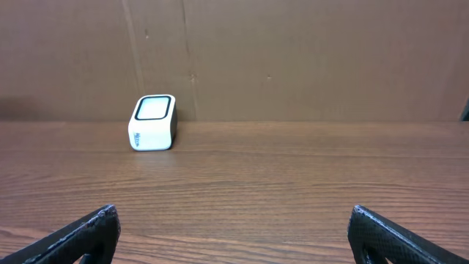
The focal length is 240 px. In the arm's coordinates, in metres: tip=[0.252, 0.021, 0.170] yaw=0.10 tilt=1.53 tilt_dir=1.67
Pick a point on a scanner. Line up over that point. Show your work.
Scanner: pixel (153, 122)
Where the gripper would land: below the picture
Gap right in the picture: about -0.173 m
Gap up in the picture: about 0.380 m
Picture right, in the arm's axes = (cos(yaw), sin(yaw)) = (cos(0.10), sin(0.10)) = (0.995, 0.100)
Picture up, in the arm's axes = (-sin(yaw), cos(yaw)) = (-0.100, 0.995)
Move = gap right * picture right + gap up * picture up = -0.173 * (0.995, 0.100) + 0.380 * (-0.100, 0.995) = (-0.210, 0.361) m
Goal = tip + move = (0.252, 0.021) + (-0.210, 0.361) = (0.042, 0.382) m
Length of the move = sqrt((-0.210)^2 + 0.361^2) = 0.418 m
Lined up before moving (within 0.02 m)? 0.418 >= 0.02, so no
